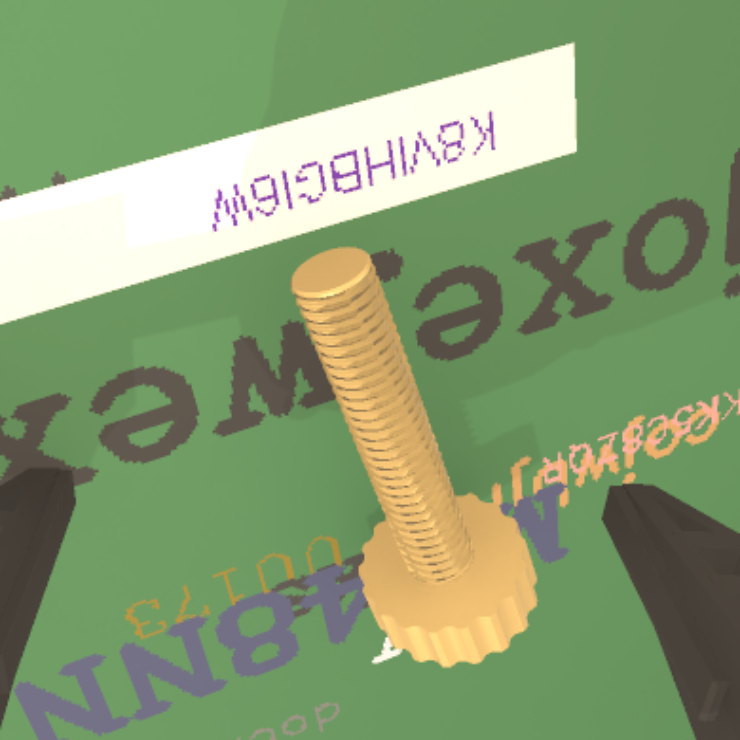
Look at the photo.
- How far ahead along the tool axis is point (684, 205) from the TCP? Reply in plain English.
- Along the tool axis, point (684, 205) sits beyond the tool tip by 0.033 m.
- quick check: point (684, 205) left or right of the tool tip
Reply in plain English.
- For alignment with point (684, 205), the direction of travel is right.
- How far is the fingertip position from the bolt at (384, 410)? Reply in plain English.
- The gap from the gripper tips to the bolt at (384, 410) is around 0.013 m.
